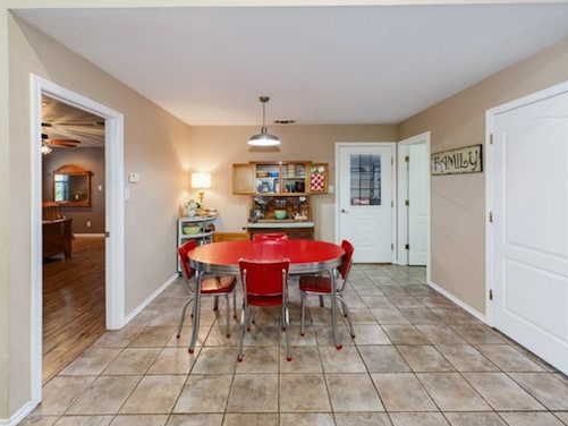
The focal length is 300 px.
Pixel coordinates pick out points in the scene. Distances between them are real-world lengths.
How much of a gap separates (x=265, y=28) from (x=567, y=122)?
215 cm

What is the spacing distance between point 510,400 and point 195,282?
2.31 meters

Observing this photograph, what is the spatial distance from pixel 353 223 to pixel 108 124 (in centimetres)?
365

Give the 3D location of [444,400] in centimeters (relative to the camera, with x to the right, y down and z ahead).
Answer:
(100, 115, 185)

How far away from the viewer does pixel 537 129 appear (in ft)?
7.19

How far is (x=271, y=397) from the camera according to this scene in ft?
6.36

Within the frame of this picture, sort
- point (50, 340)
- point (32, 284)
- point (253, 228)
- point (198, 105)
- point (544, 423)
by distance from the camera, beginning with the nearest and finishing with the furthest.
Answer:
1. point (544, 423)
2. point (32, 284)
3. point (50, 340)
4. point (198, 105)
5. point (253, 228)

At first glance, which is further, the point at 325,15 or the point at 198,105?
the point at 198,105

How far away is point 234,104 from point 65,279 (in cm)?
354

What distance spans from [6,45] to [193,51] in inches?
41.5

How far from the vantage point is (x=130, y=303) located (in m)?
3.19

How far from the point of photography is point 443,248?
3.63m

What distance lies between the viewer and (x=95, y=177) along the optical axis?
8.55m

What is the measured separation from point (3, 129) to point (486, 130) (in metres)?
3.60

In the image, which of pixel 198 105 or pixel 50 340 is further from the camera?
pixel 198 105

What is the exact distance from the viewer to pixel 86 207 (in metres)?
8.64

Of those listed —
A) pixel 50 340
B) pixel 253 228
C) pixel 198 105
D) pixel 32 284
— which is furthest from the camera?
pixel 253 228

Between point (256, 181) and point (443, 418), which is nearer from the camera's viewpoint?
point (443, 418)

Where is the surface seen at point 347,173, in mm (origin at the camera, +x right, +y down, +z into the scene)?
(1074, -656, 4984)

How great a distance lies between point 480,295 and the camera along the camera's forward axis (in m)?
2.94

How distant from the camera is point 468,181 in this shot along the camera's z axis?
307 cm

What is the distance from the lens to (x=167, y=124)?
409 centimetres

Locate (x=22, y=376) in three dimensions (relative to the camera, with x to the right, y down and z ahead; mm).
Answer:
(-1518, 952, 1892)
